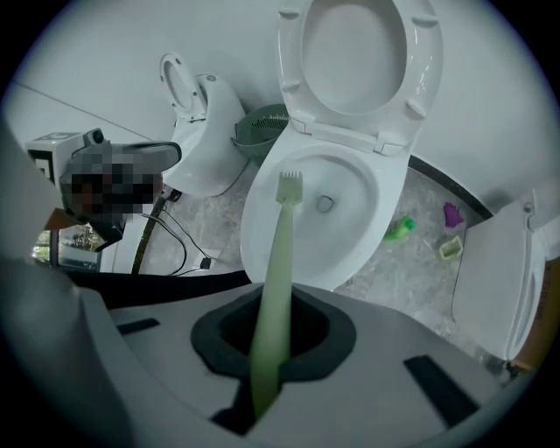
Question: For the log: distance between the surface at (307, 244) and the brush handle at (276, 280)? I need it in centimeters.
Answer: 36.8 centimeters

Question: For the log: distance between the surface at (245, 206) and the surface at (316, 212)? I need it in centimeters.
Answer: 31.3 centimeters

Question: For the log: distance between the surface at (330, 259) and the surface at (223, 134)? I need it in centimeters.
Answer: 74.6 centimeters

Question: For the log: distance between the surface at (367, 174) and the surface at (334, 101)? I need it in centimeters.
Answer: 20.7 centimeters

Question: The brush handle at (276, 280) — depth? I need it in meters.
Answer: 0.089 meters

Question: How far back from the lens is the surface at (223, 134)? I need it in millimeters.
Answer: 593 millimeters

